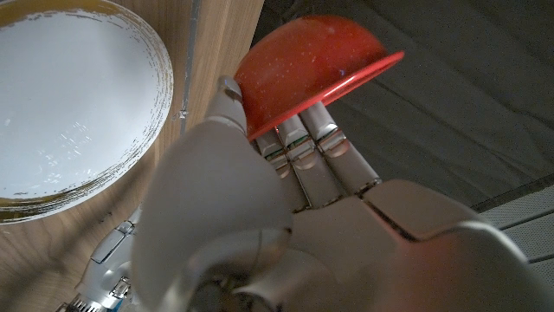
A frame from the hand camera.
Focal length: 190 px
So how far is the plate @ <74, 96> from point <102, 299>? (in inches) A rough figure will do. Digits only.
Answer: 11
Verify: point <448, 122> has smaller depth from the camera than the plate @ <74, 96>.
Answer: no
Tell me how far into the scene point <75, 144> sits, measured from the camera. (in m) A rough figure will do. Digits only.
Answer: 0.25
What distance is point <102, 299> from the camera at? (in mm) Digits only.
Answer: 298
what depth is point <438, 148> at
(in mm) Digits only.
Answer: 541
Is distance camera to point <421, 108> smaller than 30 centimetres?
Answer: no
